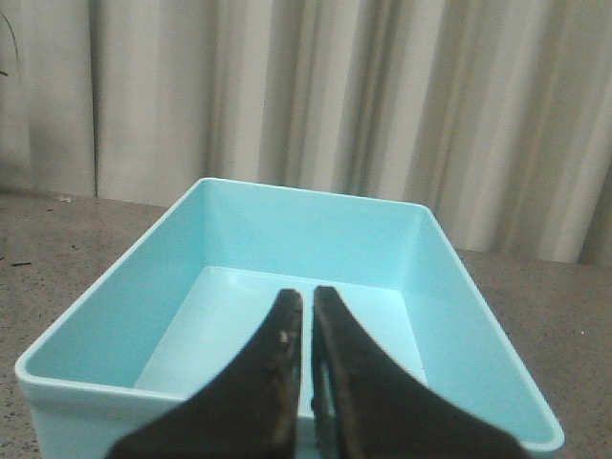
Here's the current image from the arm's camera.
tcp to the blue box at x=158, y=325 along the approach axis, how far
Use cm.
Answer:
23.2
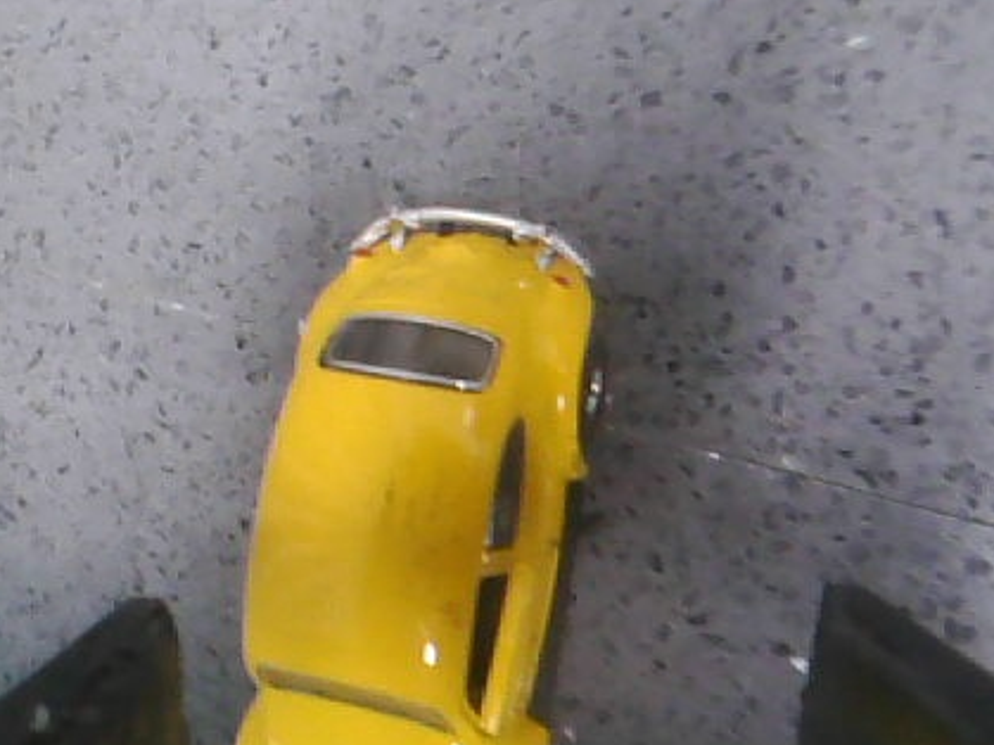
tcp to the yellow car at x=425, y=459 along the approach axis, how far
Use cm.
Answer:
5.3
